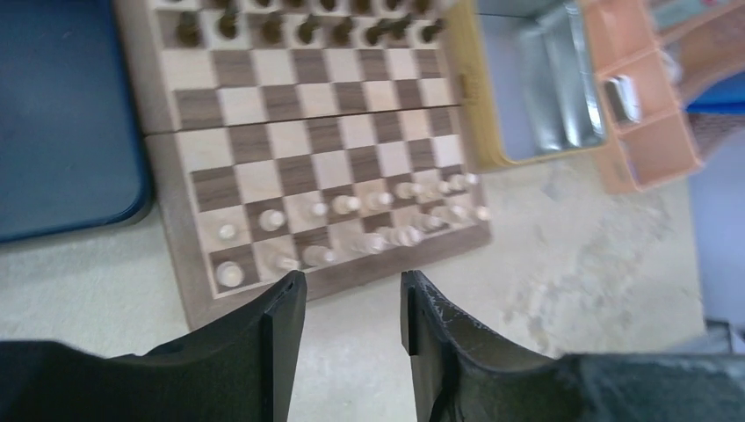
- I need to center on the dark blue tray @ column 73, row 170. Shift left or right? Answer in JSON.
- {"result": "left"}
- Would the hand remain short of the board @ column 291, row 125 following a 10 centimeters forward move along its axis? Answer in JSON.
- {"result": true}
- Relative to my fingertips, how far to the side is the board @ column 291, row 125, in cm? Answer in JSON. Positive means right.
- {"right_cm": -6.1}
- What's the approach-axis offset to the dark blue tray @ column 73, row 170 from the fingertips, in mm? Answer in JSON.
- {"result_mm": 110}
